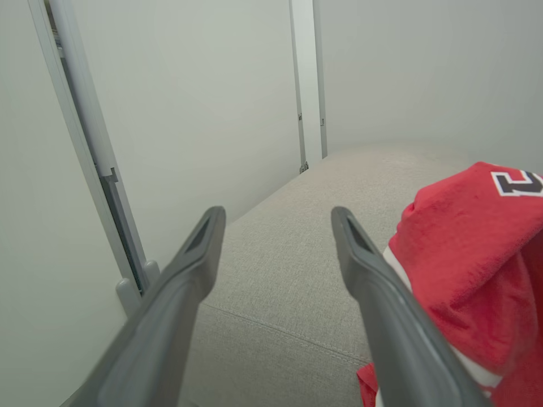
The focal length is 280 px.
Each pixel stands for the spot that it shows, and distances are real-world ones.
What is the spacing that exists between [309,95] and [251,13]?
47.0cm

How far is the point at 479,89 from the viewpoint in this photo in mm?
962

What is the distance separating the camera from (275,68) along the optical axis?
1200mm

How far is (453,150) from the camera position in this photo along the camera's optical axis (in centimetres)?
100.7

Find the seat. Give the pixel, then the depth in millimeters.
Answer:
(292, 260), 449 millimeters

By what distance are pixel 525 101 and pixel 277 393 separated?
1.219 meters

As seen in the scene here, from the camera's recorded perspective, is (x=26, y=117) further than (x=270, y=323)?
Yes

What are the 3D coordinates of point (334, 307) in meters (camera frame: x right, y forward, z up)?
(0.082, 0.356, -0.135)

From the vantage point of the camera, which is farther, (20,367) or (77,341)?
(77,341)

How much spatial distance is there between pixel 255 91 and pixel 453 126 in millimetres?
811

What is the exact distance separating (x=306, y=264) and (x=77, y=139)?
1.718 ft

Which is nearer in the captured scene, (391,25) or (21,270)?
(21,270)

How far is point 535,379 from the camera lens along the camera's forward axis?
16.1 centimetres

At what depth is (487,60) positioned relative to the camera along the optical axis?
91.5cm

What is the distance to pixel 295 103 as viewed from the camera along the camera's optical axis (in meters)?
1.406

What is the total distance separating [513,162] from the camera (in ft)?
3.247

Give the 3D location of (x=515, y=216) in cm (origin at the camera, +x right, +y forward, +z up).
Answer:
(12.6, 13.4, -0.7)

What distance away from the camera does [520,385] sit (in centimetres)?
16.5

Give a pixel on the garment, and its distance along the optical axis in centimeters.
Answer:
[468,254], 14.2 centimeters
